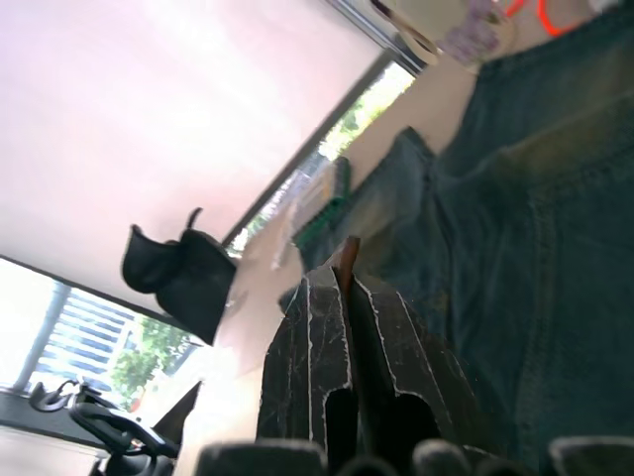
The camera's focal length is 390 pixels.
What's the straight distance from point (288, 71) over to point (235, 356)? [centimeters]
Answer: 58.9 centimeters.
Tell me the distance from the viewpoint to point (202, 19). [centimeters]
Answer: 78.0 centimeters.
What's nearer the camera in this picture, point (280, 194) or point (235, 356)?
Answer: Point (235, 356).
What's the depth of point (288, 71) in this frame? [centimeters]
Answer: 82.5 centimeters.
Point (364, 77) vs point (427, 143), which is nearer the lens?
Answer: Point (427, 143).
From point (580, 306), how far is point (202, 19)? [centimeters]
Answer: 82.9 centimeters.
